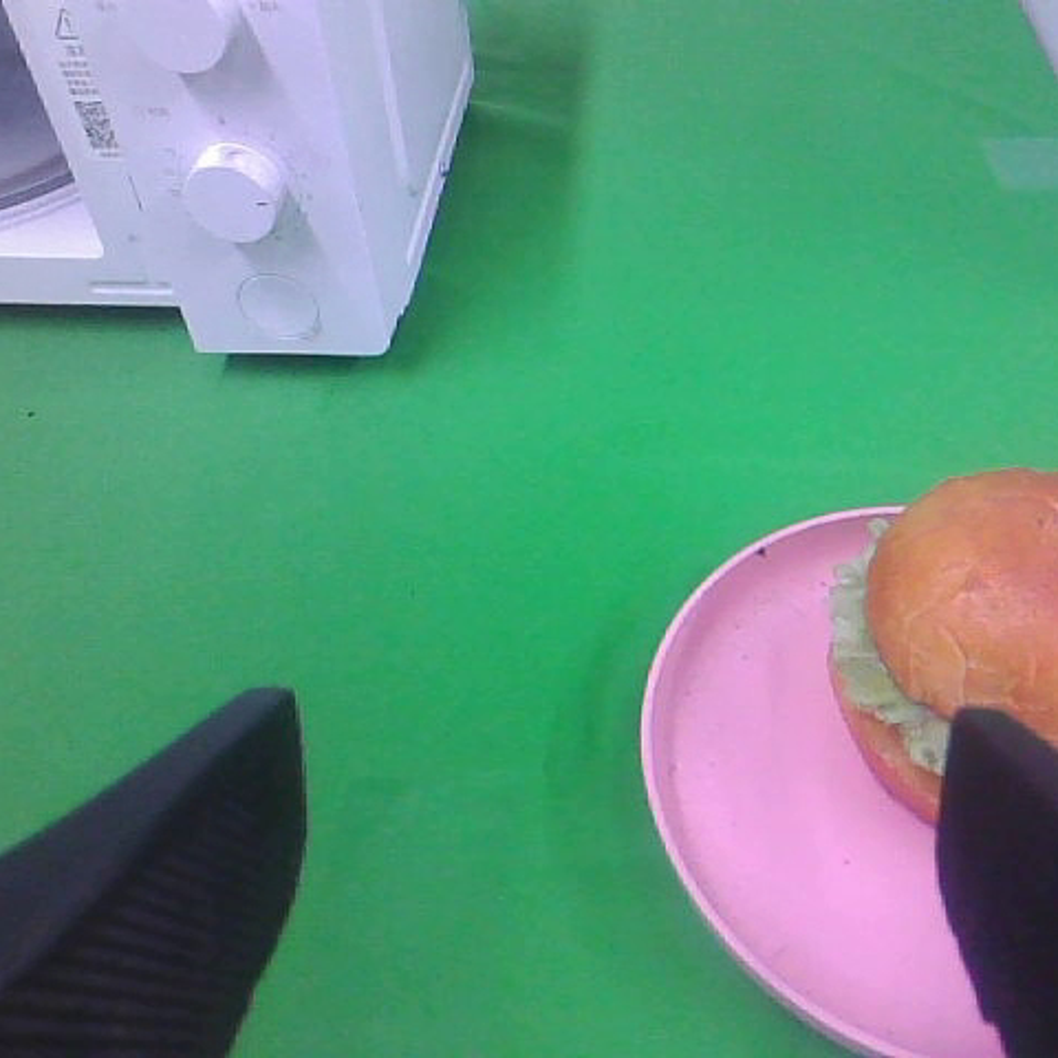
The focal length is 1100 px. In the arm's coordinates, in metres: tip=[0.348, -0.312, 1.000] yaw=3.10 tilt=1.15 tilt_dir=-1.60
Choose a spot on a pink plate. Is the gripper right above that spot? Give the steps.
Pink plate: at (763, 796)
Going straight down, the gripper lands: below the image
Gap right in the image ≈ 0.048 m
Gap up in the image ≈ 0.126 m
Image right, in the arm's axes = (cos(yaw), sin(yaw)) = (cos(3.10), sin(3.10)) = (-0.999, 0.042)
Image up, in the arm's axes = (-sin(yaw), cos(yaw)) = (-0.042, -0.999)
Move = gap right · image right + gap up · image up = 0.048 · (-0.999, 0.042) + 0.126 · (-0.042, -0.999) = (-0.053, -0.124) m
Goal = tip + move = (0.348, -0.312) + (-0.053, -0.124) = (0.295, -0.436) m
Length of the move = √((-0.053)² + (-0.124)²) = 0.135 m
Lined up (within 0.02 m)? 0.135 ≥ 0.02, so no
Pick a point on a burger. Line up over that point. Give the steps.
Burger: at (1037, 609)
Going straight down, the gripper lands: below the image
Gap right in the image ≈ 0.107 m
Gap up in the image ≈ 0.118 m
Image right, in the arm's axes = (cos(yaw), sin(yaw)) = (cos(3.10), sin(3.10)) = (-0.999, 0.042)
Image up, in the arm's axes = (-sin(yaw), cos(yaw)) = (-0.042, -0.999)
Move = gap right · image right + gap up · image up = 0.107 · (-0.999, 0.042) + 0.118 · (-0.042, -0.999) = (-0.112, -0.113) m
Goal = tip + move = (0.348, -0.312) + (-0.112, -0.113) = (0.236, -0.425) m
Length of the move = √((-0.112)² + (-0.113)²) = 0.159 m
Lined up to begin with (within 0.02 m)? 0.159 ≥ 0.02, so no
